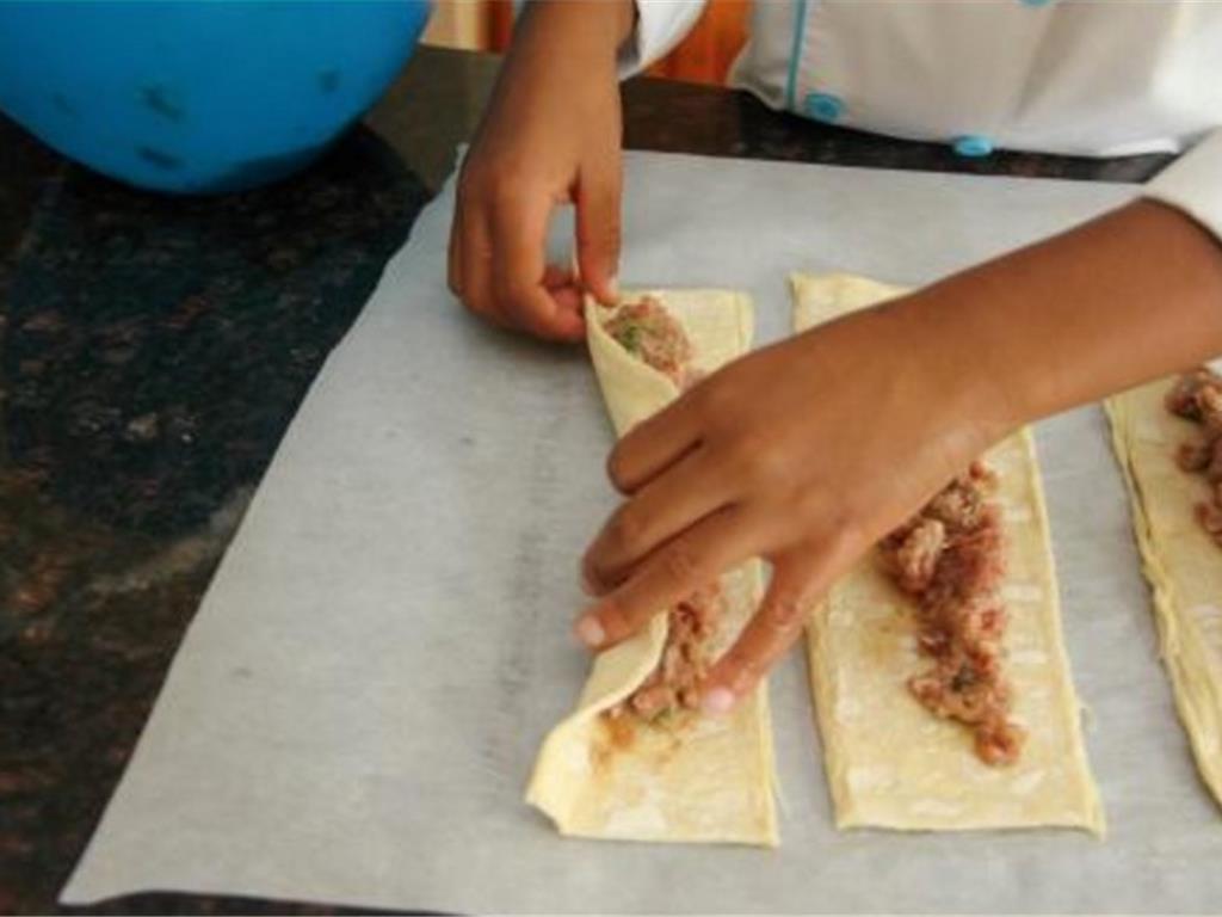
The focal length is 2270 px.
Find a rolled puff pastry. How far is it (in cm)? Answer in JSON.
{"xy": [883, 656], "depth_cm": 85.3}
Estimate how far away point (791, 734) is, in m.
0.827
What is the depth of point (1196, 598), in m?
0.880
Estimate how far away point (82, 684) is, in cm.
80.9
